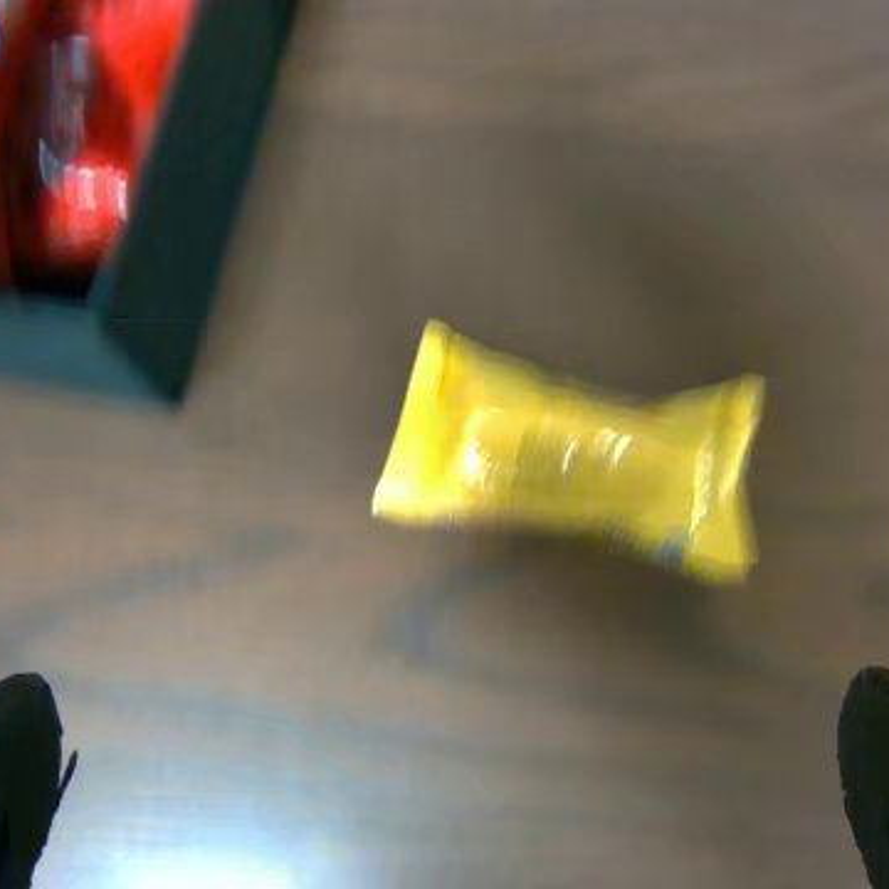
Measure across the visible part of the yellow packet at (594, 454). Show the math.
Physical size ≈ 12.0 cm
Opposite edges: (400, 421), (740, 479)
Size in pixels = √((740 − 400)² + (479 − 421)²) = 345 px
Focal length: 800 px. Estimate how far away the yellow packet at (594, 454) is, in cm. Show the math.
Distance = focal length × physical size ÷ size in pixels = 800 × 12.0 ÷ 345 = 27.8 cm
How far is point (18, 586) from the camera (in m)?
0.28
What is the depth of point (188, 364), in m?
0.30
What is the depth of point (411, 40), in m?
0.35
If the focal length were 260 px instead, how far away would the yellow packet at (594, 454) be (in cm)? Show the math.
Distance = focal length × physical size ÷ size in pixels = 260 × 12.0 ÷ 345 = 9.0 cm
